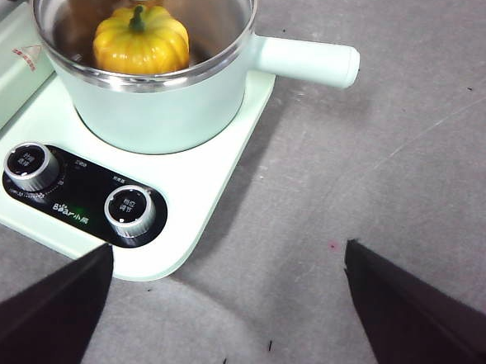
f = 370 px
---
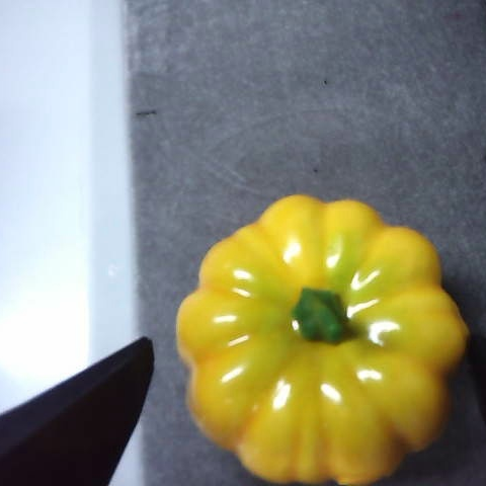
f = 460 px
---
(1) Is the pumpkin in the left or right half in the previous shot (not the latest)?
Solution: left
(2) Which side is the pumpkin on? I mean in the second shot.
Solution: right
